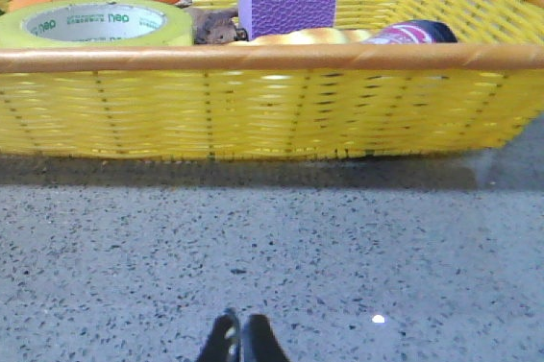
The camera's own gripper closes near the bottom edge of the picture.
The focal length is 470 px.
Q1. Which vertical adjustment, up or down in the camera picture, aims the jaws straight at the tape?
(1) down (2) up
A1. (2) up

Q2. To get my fingers lined up with the tape, which way and how far do I move sideways?
(1) 3.6 in left (2) 3.6 in right
A2. (1) 3.6 in left

Q3. Estimate the camera's range to the tape.
(1) 17.7 in (2) 5.7 in (3) 12.1 in (4) 8.3 in
A3. (3) 12.1 in

